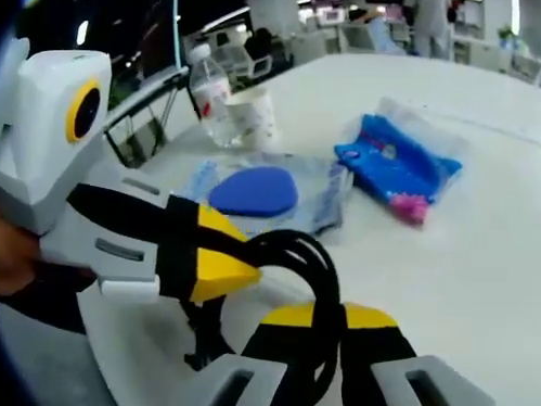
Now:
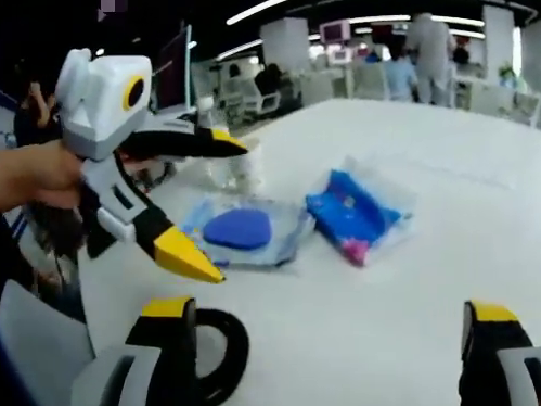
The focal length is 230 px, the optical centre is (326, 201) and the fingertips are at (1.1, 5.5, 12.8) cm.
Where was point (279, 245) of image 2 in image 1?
[311, 209]
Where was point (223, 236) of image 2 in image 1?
[236, 203]
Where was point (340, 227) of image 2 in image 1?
[386, 181]
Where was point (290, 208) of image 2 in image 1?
[315, 163]
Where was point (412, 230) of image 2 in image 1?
[462, 183]
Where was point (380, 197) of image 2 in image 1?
[429, 144]
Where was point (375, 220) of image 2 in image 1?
[427, 172]
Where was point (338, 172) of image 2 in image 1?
[373, 116]
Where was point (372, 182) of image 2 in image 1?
[416, 128]
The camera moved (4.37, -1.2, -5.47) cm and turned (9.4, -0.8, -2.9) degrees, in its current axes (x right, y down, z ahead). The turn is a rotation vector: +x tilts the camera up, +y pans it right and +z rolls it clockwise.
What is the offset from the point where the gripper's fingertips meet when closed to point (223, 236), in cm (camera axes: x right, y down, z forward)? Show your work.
In image 1: (236, 203)
Lens distortion: too large to triangulate
Depth ≈ 28.4 cm
Right of the camera ≈ -13.7 cm
Down from the camera ≈ 4.6 cm
Offset = (right, down, depth) − fingertips = (-13.7, 4.6, 28.4) − (1.1, 5.5, 12.8) = (-14.8, -0.9, 15.6) cm
Would the fingertips close on that exact spot? no
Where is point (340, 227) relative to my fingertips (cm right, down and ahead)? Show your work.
In image 1: (386, 181)
Lens distortion: small
With the camera's turn undone = (386, 181) rotated by (-9.4, 0.8, 2.9) degrees = (389, 222)
Disparity in x = 389 − 340 = 49 px
Pixels from centre = 389 − 326 = 63 px
Depth = (focal length × move right − pixels from centre × move ahead) ÷ disparity = (230 × 4.37 − 63 × (-5.47)) ÷ 49 = (1005.1 − (-344.61)) ÷ 49 = 1349.71 ÷ 49 = 27.5 cm
Right of the camera = (x − centre x) × depth ÷ focal length = (340 − 326) × 27.5 ÷ 230 = 1.7 cm
Down from the camera = (y − centre y) × depth ÷ focal length = (227 − 201) × 27.5 ÷ 230 = 3.1 cm
Offset = (right, down, depth) − fingertips = (1.7, 3.1, 27.5) − (1.1, 5.5, 12.8) = (0.6, -2.4, 14.7) cm
Would the fingertips close on that exact spot? no
